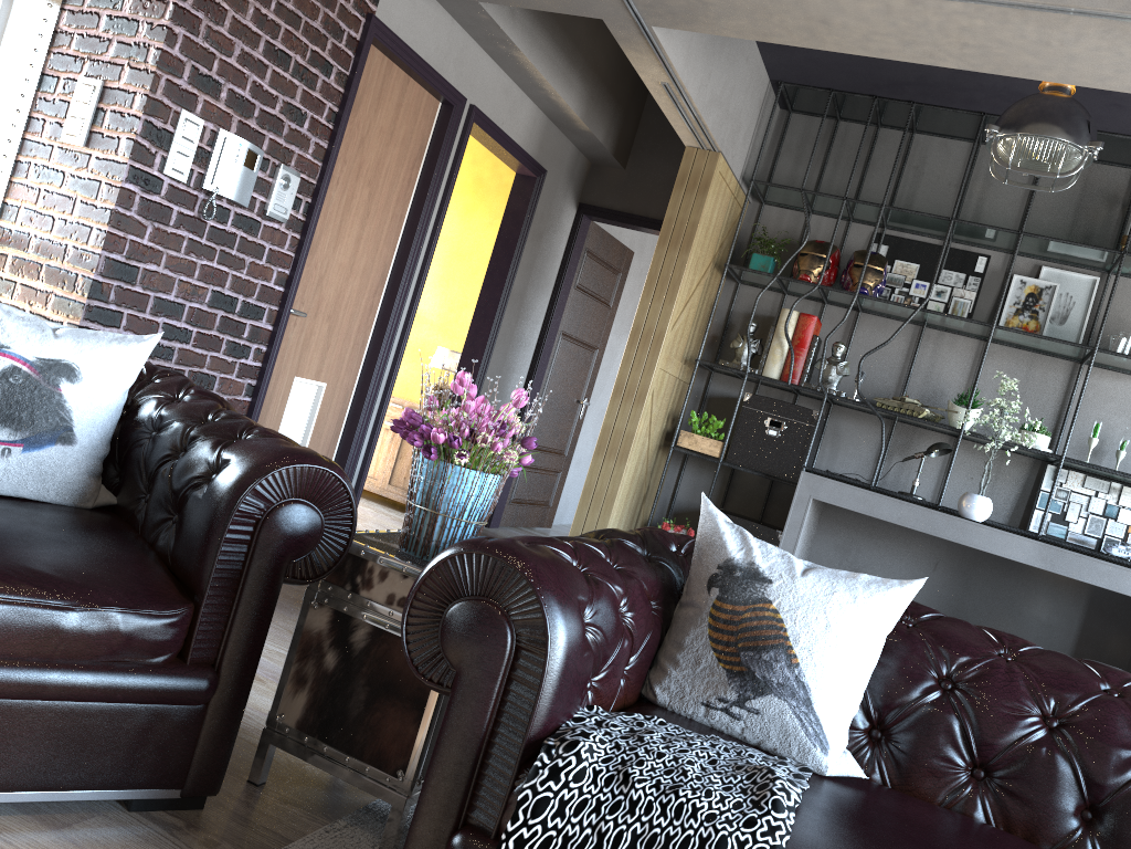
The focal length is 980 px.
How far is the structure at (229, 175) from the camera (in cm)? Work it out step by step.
Endpoints: (235, 134), (209, 221)
Real span ≈ 37.7 cm
Span in the image = √((235 − 209)² + (221 − 134)²) = 91 px
Distance from the camera = focal length × real span ÷ span in the image = 980 × 37.7 ÷ 91 = 406.0 cm
